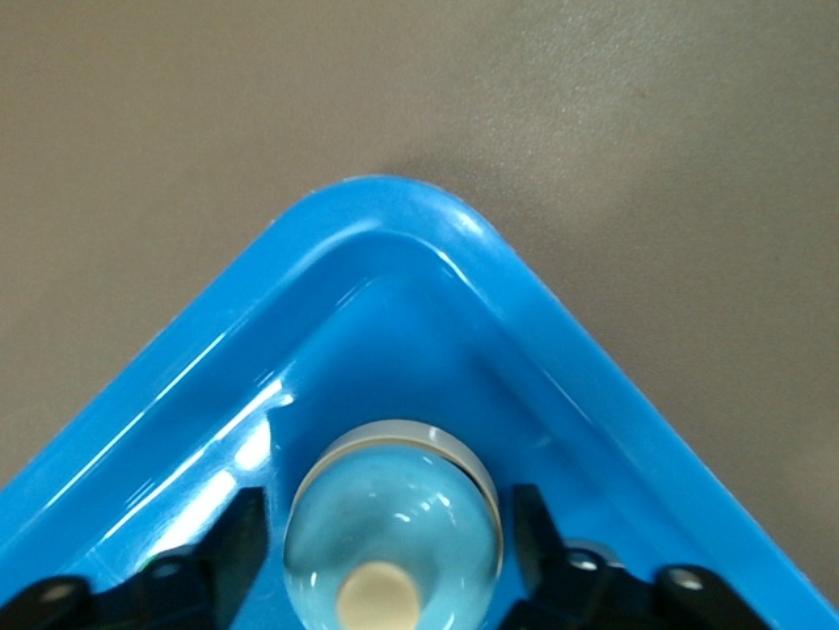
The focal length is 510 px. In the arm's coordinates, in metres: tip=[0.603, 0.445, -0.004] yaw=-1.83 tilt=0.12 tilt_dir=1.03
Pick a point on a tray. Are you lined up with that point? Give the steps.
Tray: at (380, 302)
Spot straight below the gripper: (389, 501)
Gap right in the image ≈ 0.000 m
Gap up in the image ≈ 0.065 m
Image right, in the arm's axes = (cos(yaw), sin(yaw)) = (cos(-1.83), sin(-1.83)) = (-0.256, -0.967)
Image up, in the arm's axes = (-sin(yaw), cos(yaw)) = (0.967, -0.256)
Move = gap right × image right + gap up × image up = 0.000 × (-0.256, -0.967) + 0.065 × (0.967, -0.256) = (0.063, -0.017) m
Goal = tip + move = (0.603, 0.445) + (0.063, -0.017) = (0.666, 0.428) m
Length of the move = √(0.063² + (-0.017)²) = 0.065 m
Lined up (within 0.02 m)? 0.065 ≥ 0.02, so no
